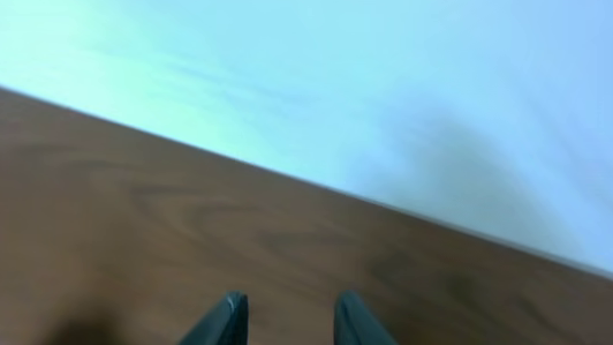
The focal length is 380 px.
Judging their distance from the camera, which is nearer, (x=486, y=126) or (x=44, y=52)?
(x=486, y=126)

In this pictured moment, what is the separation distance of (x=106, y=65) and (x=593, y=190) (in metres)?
0.562

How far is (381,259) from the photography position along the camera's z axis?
457mm

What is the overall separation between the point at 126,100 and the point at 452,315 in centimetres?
50.3

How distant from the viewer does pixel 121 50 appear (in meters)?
0.440

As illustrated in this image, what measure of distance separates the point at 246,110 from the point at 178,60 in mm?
94

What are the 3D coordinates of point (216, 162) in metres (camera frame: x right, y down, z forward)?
(-0.132, -0.015, 0.539)

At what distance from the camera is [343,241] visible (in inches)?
18.49

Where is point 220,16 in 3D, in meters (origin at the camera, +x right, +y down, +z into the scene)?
(-0.082, -0.149, 0.357)

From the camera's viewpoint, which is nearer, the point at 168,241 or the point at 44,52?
the point at 168,241

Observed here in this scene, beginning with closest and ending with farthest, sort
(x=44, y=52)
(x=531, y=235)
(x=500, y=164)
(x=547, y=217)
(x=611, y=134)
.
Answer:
1. (x=611, y=134)
2. (x=500, y=164)
3. (x=547, y=217)
4. (x=531, y=235)
5. (x=44, y=52)

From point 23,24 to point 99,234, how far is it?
289 millimetres

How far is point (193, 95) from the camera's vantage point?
460mm

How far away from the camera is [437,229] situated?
486mm

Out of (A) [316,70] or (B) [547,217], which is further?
(B) [547,217]

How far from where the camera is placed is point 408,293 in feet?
1.417

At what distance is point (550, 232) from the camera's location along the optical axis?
0.430 m

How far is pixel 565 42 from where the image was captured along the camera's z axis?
0.278 metres

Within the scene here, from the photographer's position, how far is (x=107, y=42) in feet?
1.427

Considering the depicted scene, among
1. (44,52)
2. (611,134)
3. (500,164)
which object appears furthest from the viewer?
(44,52)

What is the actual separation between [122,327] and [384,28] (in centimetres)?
39.8

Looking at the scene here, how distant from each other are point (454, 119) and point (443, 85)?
0.039 metres

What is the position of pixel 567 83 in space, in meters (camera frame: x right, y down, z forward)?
(0.201, -0.068, 0.299)
